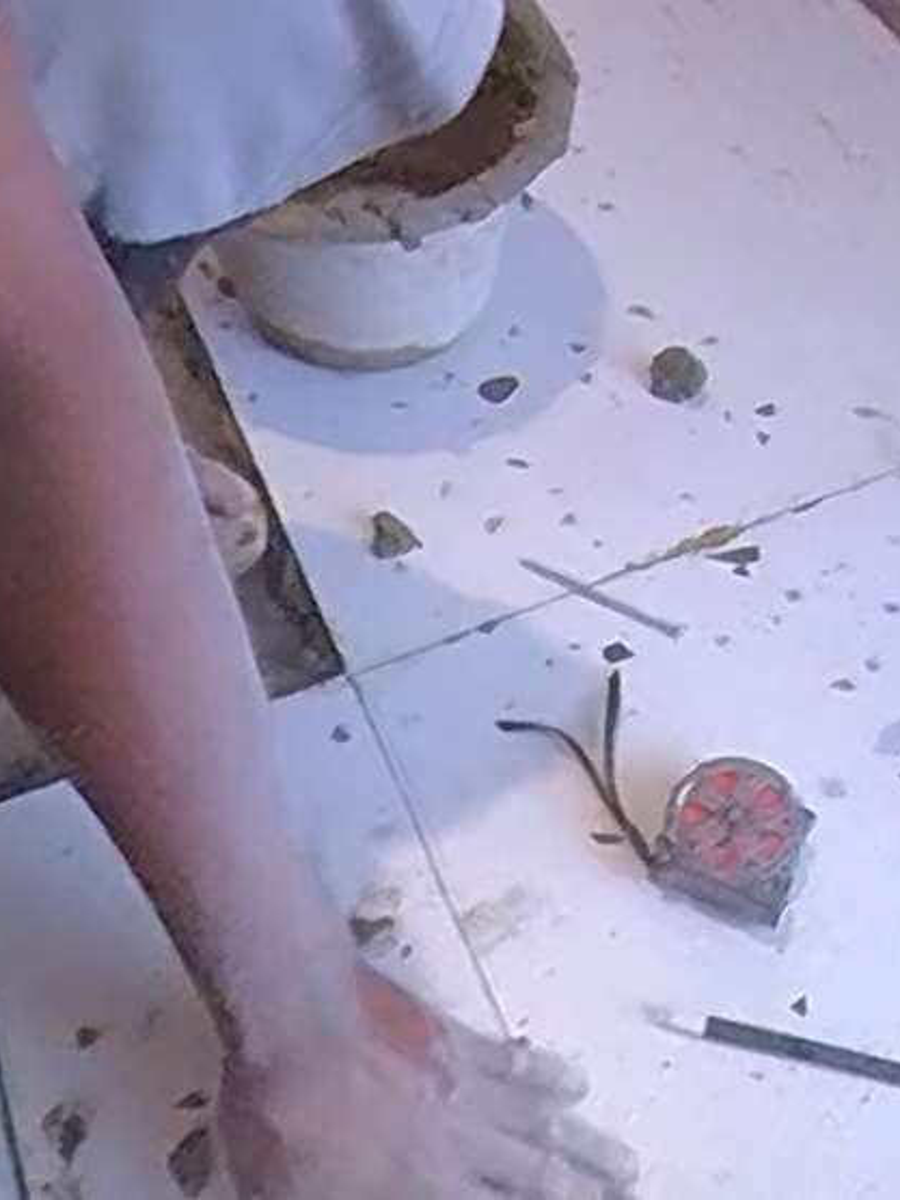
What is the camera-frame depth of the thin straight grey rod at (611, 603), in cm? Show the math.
Edge pixels: (519, 560), (682, 634)
Physical span parallel to the image plane ≈ 9.8 cm
Span in the image = √((682 − 519)² + (634 − 560)²) = 179 px
Focal length ≈ 1280 px
Distance from the camera = focal length × physical span ÷ span in the image = 1280 × 9.8 ÷ 179 = 70.1 cm
